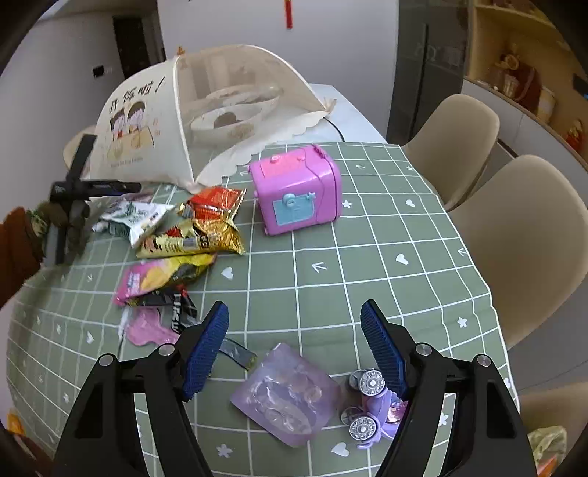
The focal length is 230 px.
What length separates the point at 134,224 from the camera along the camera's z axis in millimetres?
239

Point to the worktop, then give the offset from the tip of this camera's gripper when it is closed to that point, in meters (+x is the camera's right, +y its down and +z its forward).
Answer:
(366, 264), offset (0.079, -0.017, 0.115)

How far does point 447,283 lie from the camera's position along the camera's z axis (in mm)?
220

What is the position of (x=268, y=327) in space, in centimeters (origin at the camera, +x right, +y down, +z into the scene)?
(-2.5, 7.6, 20.5)

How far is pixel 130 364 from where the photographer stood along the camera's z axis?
0.063 metres

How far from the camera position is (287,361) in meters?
0.184

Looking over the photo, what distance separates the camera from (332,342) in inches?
7.58

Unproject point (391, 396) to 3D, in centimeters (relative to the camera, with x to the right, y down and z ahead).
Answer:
(6.8, 10.5, 12.3)

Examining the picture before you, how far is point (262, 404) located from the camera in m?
0.159

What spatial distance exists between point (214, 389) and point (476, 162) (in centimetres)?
90.5

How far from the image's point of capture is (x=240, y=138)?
394 millimetres

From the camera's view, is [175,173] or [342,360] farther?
[175,173]

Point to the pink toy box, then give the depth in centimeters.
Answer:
(297,191), 22.4 centimeters

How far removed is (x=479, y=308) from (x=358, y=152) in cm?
33.6

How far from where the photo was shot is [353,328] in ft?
0.655

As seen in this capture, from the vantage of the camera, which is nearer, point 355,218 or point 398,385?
point 398,385

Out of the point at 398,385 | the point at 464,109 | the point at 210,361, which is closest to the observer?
the point at 398,385

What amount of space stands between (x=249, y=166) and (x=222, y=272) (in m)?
0.126

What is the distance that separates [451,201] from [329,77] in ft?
4.667
